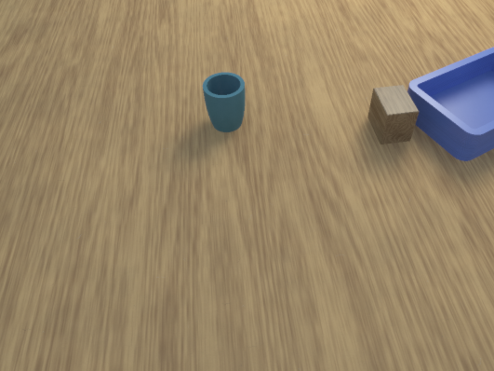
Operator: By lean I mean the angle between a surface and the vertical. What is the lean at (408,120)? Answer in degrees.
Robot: 0 degrees
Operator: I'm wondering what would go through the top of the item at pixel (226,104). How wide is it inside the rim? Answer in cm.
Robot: 4 cm
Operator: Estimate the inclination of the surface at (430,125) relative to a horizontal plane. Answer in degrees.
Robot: 90 degrees
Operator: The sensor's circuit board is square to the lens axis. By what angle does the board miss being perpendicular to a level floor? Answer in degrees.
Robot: 49 degrees
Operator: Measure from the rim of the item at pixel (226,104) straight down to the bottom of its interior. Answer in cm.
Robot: 5 cm
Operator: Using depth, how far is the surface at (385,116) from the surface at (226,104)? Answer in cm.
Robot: 17 cm
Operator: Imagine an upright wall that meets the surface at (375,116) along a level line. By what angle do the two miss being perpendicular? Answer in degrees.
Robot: 90 degrees
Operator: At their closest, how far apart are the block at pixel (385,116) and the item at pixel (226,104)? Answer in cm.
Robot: 14 cm
